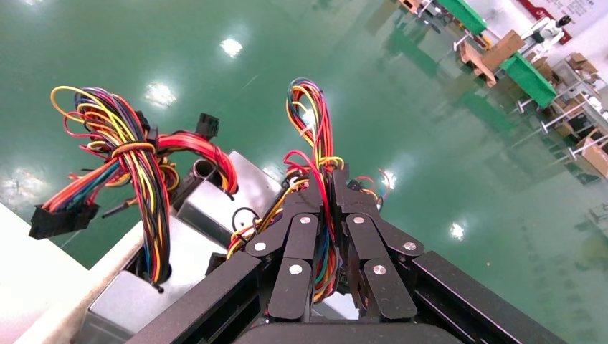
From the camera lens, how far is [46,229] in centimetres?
20.0

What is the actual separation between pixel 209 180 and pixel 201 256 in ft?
0.24

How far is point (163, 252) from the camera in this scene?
0.22 meters

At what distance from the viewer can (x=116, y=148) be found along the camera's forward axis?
23.8 centimetres

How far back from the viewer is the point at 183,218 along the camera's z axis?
262mm

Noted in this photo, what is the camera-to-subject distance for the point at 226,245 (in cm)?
26.9

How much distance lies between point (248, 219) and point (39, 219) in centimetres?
14.7

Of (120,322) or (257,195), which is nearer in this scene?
(120,322)

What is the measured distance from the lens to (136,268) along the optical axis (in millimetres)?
223

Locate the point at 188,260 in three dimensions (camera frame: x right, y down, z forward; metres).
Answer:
(-0.091, 0.065, 0.240)

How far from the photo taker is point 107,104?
245mm

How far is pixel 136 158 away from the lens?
23.8 cm

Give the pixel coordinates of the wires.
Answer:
[309,122]

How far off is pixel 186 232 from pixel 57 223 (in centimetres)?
8.4

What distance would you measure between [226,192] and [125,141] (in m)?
0.09

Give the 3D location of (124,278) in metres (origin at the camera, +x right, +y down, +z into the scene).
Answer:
(-0.123, 0.069, 0.209)
